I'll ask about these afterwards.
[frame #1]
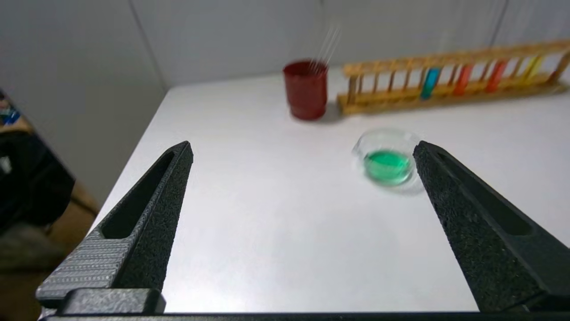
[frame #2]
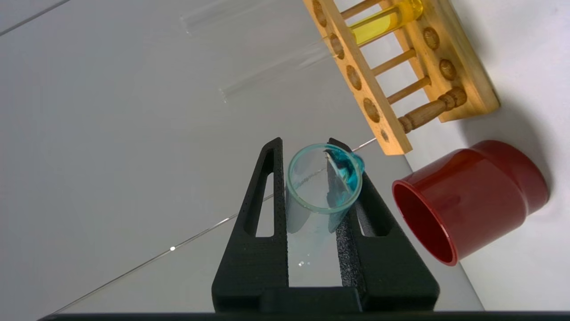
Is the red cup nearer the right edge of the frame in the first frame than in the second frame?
No

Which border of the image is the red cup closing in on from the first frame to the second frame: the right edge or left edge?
Right edge

